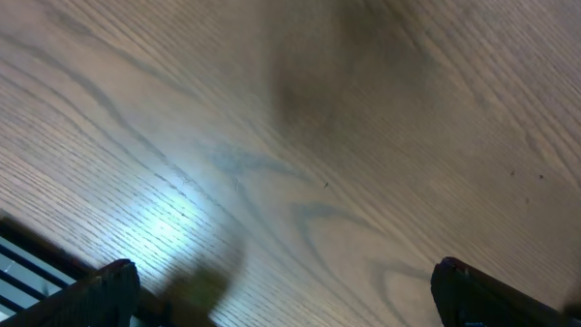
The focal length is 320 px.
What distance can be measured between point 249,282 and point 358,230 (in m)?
0.132

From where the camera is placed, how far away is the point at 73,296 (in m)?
0.067

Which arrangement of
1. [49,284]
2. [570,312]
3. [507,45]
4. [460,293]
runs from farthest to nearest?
1. [570,312]
2. [507,45]
3. [49,284]
4. [460,293]

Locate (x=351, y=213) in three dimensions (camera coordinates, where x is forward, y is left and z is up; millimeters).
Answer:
(345, -67, -55)

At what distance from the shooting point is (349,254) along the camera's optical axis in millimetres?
349

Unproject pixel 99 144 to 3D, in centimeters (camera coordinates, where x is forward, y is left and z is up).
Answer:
(30.6, 18.9, 1.9)

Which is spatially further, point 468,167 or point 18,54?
point 468,167

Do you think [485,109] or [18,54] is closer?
[18,54]

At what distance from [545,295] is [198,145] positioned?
452mm

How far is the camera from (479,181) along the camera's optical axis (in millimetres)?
363

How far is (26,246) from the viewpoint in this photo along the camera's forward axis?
0.964 feet

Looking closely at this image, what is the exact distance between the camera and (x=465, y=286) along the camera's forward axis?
80 millimetres

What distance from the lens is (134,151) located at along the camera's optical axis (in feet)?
1.019

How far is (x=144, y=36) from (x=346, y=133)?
22.4 cm

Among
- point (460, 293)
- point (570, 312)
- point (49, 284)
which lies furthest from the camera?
point (570, 312)

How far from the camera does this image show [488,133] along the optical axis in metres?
0.360

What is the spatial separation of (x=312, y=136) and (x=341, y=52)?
9.3 centimetres

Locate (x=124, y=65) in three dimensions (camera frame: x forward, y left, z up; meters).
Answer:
(0.303, 0.162, 0.096)

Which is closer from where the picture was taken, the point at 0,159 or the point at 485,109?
the point at 0,159

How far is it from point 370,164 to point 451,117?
108 millimetres

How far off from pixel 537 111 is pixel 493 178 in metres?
0.094

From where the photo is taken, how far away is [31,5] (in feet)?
0.947

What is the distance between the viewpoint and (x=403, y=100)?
13.52 inches
